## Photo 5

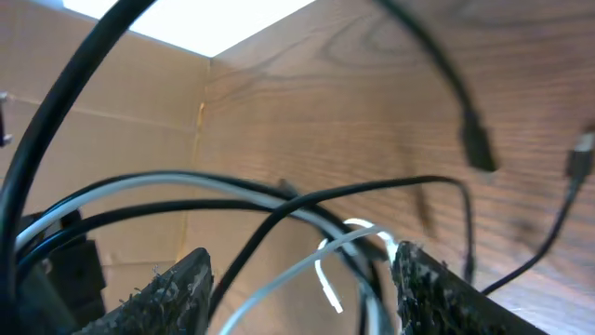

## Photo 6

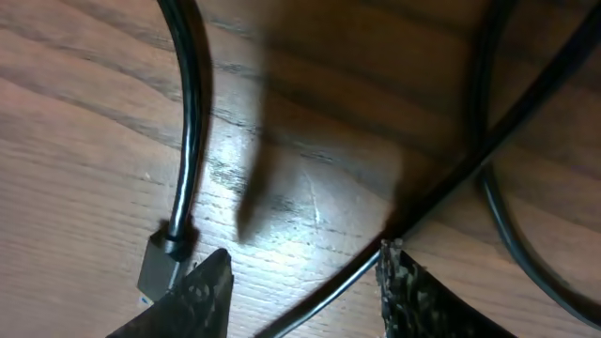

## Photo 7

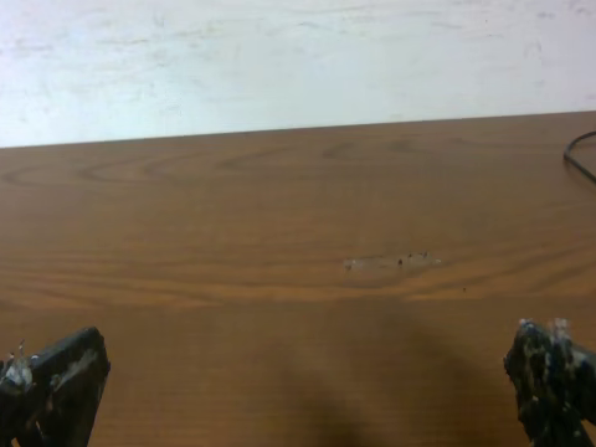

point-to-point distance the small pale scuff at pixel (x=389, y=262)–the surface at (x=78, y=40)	51.3 cm.
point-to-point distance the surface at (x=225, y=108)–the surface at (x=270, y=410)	45.6 cm.
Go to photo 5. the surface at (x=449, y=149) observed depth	29.5 cm.
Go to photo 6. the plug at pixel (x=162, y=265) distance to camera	10.3 cm.
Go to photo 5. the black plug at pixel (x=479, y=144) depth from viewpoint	27.3 cm.
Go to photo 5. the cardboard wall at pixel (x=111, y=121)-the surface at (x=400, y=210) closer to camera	The surface at (x=400, y=210).
